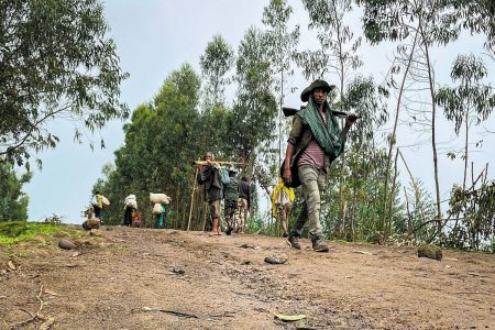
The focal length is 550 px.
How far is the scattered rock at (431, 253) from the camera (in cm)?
675.8
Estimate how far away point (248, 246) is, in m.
7.38
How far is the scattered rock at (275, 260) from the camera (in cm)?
552.9
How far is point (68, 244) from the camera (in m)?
6.02
